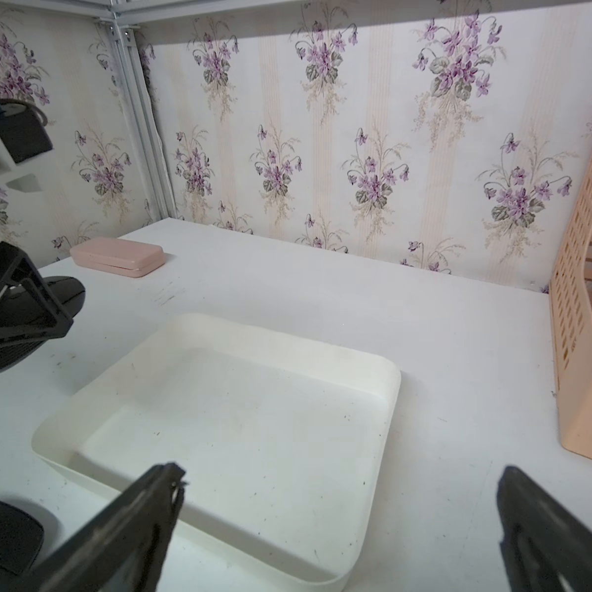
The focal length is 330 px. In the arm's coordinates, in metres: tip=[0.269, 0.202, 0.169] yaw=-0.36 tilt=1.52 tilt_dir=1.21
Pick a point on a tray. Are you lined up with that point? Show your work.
Tray: pixel (266, 410)
Spot straight below the gripper: below the image
Error right in the image ≈ -0.066 m
Error up in the image ≈ 0.174 m
Image right, in the arm's axes = (cos(yaw), sin(yaw)) = (cos(-0.36), sin(-0.36)) = (0.936, -0.352)
Image up, in the arm's axes = (-sin(yaw), cos(yaw)) = (0.352, 0.936)
Move = error right * image right + error up * image up = -0.066 * (0.936, -0.352) + 0.174 * (0.352, 0.936) = (-0.001, 0.186) m
Goal = tip + move = (0.269, 0.202) + (-0.001, 0.186) = (0.268, 0.388) m
Length of the move = sqrt((-0.001)^2 + 0.186^2) = 0.186 m
Lined up (within 0.02 m)? 0.186 >= 0.02, so no
